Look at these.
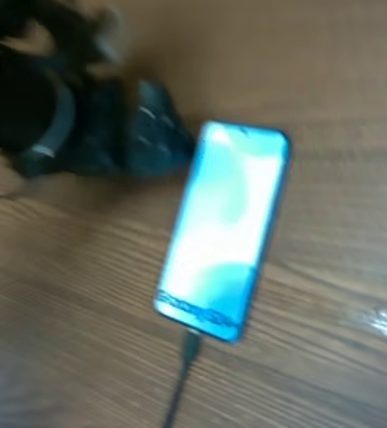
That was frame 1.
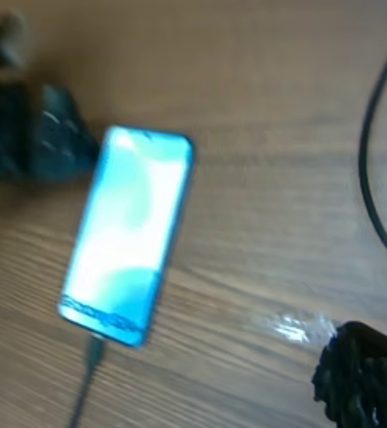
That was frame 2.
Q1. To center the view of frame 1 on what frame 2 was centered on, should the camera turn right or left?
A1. right

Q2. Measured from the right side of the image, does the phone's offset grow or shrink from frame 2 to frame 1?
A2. shrink

